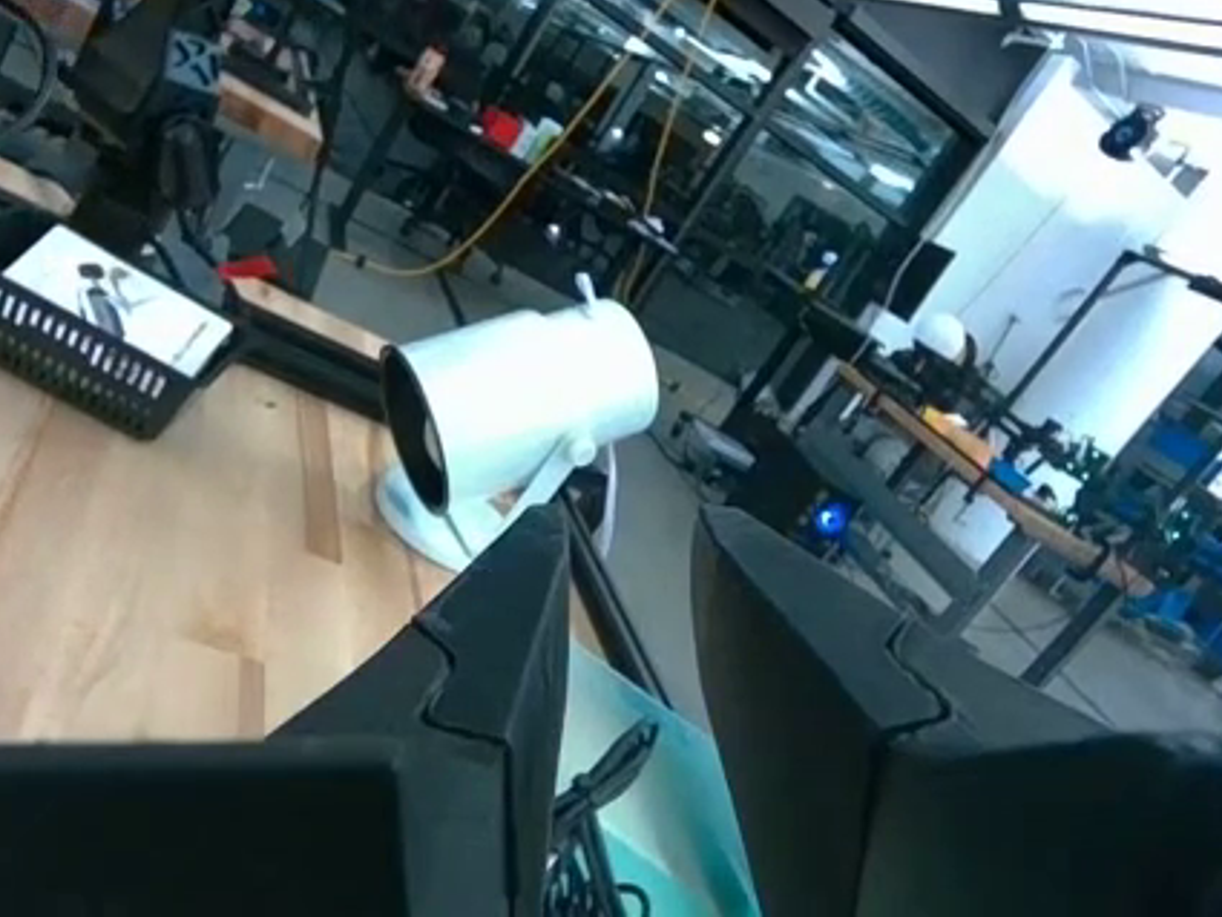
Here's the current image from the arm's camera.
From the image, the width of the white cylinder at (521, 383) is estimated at 9.0 cm.
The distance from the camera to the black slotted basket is 47.2 cm.
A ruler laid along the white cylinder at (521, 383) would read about 16.8 cm.
